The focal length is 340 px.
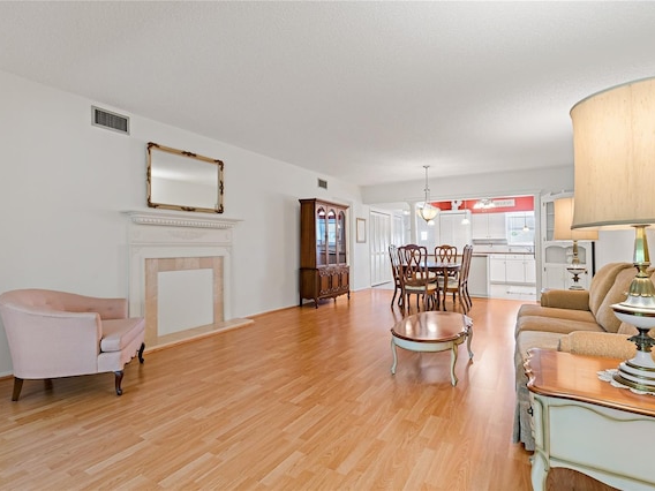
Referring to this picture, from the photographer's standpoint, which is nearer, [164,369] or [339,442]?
[339,442]

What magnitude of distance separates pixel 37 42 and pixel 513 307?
6727 mm

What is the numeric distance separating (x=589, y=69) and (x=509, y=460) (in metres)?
3.11

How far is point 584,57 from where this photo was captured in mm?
2629

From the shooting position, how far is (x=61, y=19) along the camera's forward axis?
226cm

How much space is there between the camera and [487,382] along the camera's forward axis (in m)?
2.66

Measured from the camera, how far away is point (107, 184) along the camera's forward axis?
369 cm

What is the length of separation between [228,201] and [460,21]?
3.76m

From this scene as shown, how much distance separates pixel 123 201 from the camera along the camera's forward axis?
3.82m

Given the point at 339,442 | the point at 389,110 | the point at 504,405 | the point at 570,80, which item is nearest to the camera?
the point at 339,442

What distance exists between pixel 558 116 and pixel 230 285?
4725 mm

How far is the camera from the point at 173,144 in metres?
4.34

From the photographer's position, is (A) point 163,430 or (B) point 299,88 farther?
(B) point 299,88

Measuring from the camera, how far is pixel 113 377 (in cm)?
298

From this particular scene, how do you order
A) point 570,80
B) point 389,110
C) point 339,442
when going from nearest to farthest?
point 339,442 < point 570,80 < point 389,110

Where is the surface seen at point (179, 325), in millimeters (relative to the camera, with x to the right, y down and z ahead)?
(-1842, 999, 4306)

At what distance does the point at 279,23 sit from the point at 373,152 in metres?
3.32

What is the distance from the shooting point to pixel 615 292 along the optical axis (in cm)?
243

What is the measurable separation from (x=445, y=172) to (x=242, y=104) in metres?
4.58

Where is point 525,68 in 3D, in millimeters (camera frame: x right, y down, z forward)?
(1665, -1489, 2812)

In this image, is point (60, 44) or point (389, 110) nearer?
point (60, 44)

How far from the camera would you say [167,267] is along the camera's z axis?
4.19m

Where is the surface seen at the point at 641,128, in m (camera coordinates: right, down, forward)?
(0.96, -0.36, 1.01)
